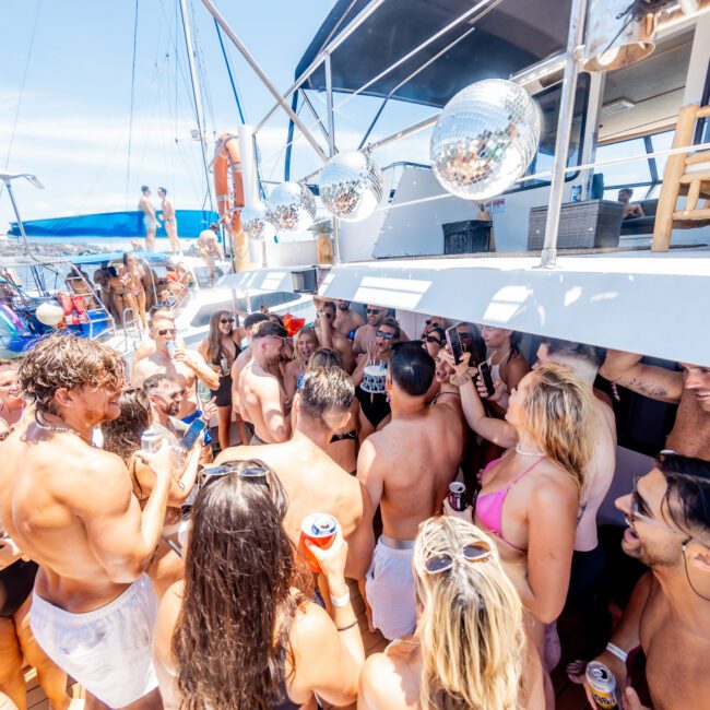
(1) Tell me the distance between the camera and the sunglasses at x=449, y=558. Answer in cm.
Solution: Roughly 76.2 cm.
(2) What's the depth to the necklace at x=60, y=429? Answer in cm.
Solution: Roughly 107.1 cm.
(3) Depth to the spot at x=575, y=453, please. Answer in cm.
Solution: Roughly 109.8 cm.
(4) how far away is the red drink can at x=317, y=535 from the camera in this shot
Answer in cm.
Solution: Roughly 97.2 cm.
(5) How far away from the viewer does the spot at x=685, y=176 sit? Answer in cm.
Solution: Roughly 133.4 cm.
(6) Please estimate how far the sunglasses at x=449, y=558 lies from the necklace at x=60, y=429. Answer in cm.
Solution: Roughly 95.2 cm.
